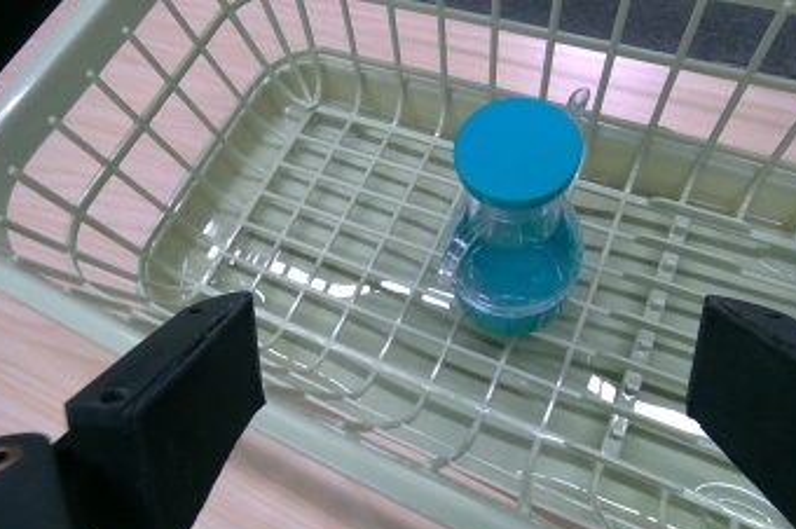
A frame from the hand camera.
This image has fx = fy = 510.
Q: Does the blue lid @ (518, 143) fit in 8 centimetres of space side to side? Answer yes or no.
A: yes
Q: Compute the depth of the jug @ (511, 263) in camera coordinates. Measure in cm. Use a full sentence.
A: Along the camera's viewing axis, the jug @ (511, 263) is 20.7 centimetres out.
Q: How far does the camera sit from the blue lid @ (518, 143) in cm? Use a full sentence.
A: In this image, the depth of the blue lid @ (518, 143) is roughly 17.1 centimetres.
